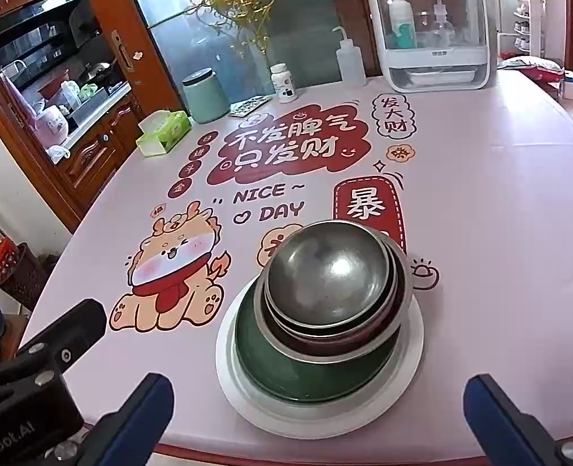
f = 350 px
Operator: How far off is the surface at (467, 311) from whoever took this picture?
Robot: 13.1 in.
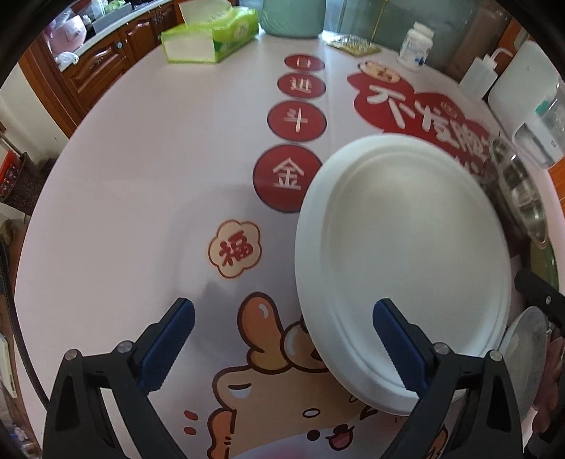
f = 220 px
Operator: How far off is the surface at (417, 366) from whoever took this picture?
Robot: 2.3 in.
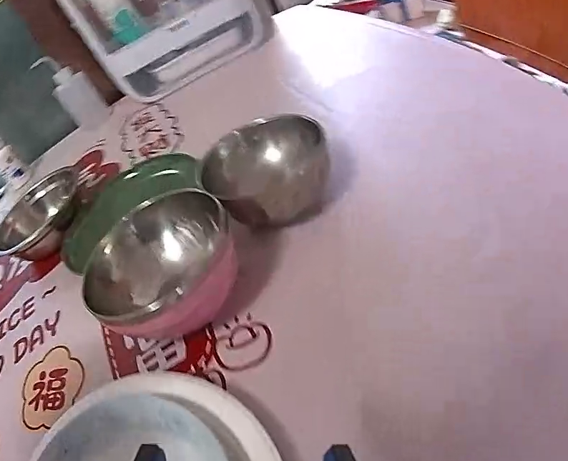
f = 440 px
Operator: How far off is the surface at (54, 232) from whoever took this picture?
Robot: 18.1 in.
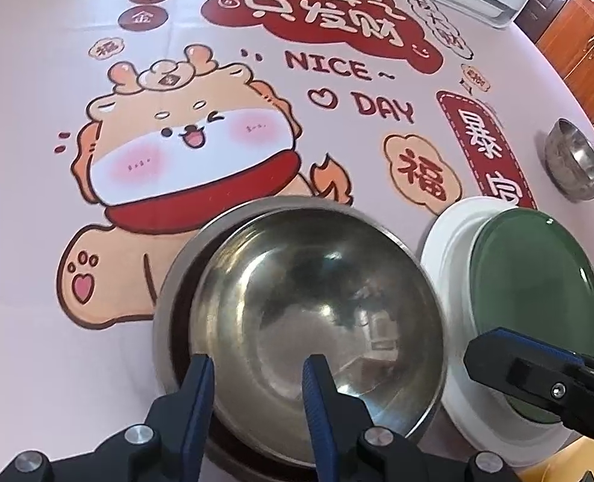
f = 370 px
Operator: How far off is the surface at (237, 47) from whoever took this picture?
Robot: 13.1 in.
